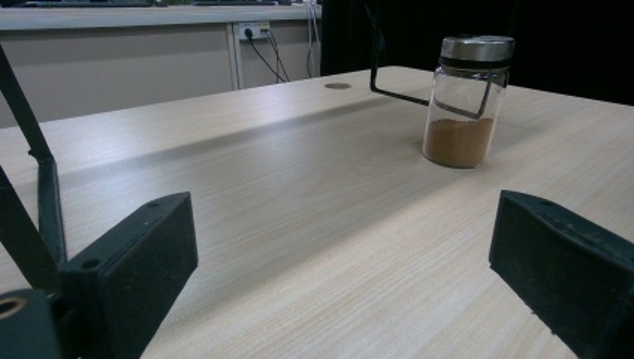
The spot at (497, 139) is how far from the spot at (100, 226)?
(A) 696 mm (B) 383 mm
B
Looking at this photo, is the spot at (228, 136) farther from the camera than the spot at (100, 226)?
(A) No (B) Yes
B
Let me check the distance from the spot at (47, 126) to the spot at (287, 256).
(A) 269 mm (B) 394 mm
B
